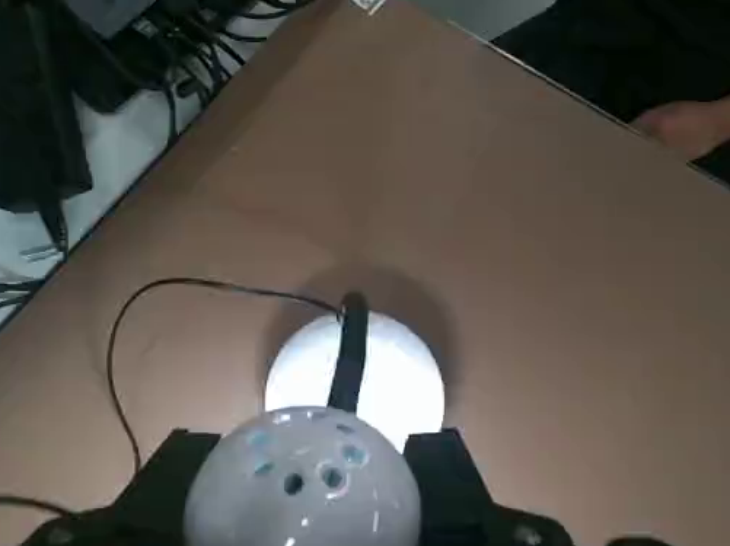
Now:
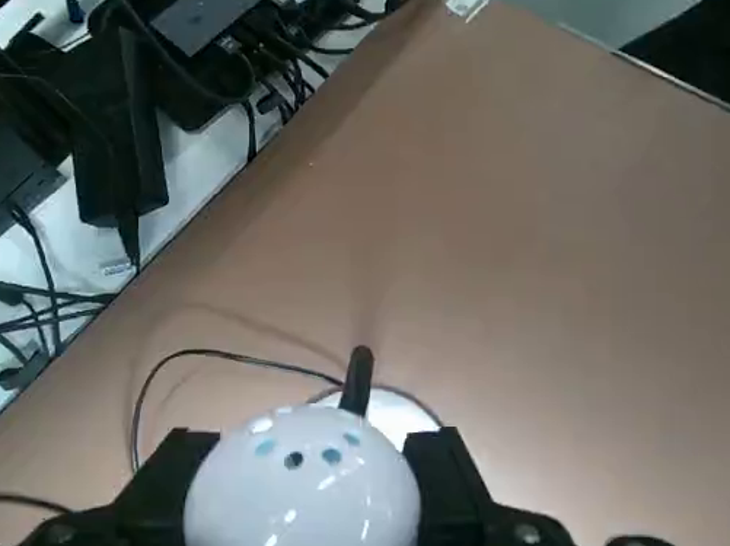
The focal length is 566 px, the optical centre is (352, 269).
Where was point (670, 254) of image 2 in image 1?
[547, 226]
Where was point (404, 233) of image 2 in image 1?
[326, 213]
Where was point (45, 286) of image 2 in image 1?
out of view
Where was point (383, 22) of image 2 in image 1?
[296, 13]
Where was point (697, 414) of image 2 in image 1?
[570, 355]
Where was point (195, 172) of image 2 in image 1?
[116, 156]
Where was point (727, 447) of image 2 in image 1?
[592, 380]
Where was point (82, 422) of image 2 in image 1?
[22, 410]
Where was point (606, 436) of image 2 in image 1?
[504, 379]
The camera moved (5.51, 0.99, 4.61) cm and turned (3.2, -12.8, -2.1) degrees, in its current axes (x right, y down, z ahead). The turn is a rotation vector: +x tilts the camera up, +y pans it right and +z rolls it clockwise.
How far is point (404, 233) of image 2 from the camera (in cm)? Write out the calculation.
Match in image 1: (326, 213)
Lens distortion: small
Corrected for the turn = (326, 213) rotated by (-3.2, 12.8, 2.1) degrees = (455, 246)
Disparity in x = 455 - 404 = 51 px
Pixels from centre = 455 - 352 = 103 px
Depth = (focal length × move right - pixels from centre × move ahead) / disparity = (566 × 5.51 - 103 × 4.61) / 51 = (3118.66 - 474.83) / 51 = 2643.83 / 51 = 51.8 cm
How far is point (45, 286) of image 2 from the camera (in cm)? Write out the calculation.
Match in image 1: out of view, so can't triangulate
Depth by eye ≈ 54.8 cm
